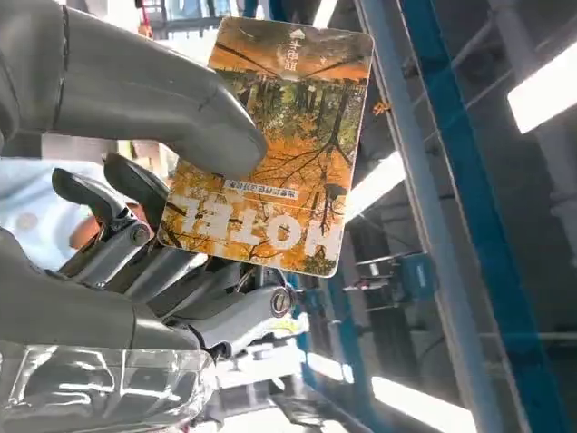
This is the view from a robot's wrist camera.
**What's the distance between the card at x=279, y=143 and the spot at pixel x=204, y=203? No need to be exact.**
My estimate is 1 in.

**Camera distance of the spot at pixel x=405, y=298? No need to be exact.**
Its depth is about 88 in.

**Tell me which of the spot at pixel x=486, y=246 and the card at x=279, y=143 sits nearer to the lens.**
The card at x=279, y=143 is nearer the lens.

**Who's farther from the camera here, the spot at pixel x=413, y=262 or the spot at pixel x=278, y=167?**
I think the spot at pixel x=413, y=262.

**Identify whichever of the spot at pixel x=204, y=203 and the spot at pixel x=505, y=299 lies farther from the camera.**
It would be the spot at pixel x=505, y=299.

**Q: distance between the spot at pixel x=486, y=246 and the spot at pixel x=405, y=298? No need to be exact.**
They're about 20 in apart.

